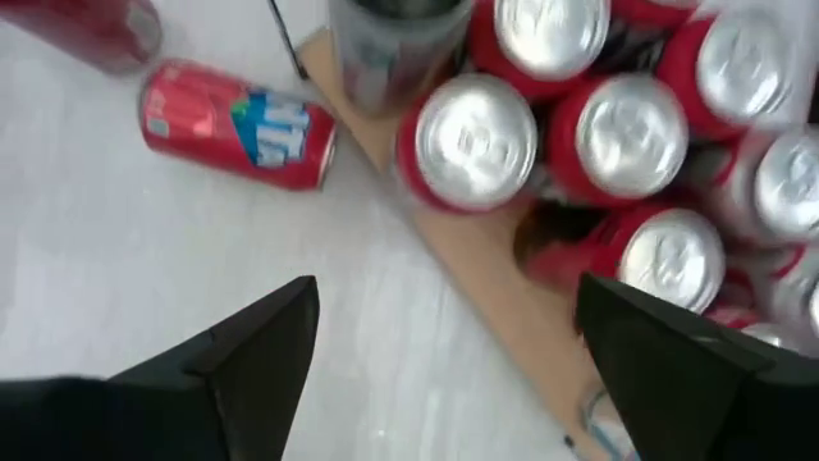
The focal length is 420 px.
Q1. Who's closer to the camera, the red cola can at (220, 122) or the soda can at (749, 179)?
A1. soda can

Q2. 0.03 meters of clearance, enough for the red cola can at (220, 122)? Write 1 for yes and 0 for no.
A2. 0

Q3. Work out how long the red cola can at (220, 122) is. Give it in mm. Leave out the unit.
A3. 121

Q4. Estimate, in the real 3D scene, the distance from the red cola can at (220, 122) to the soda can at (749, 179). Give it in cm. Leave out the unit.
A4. 30.1

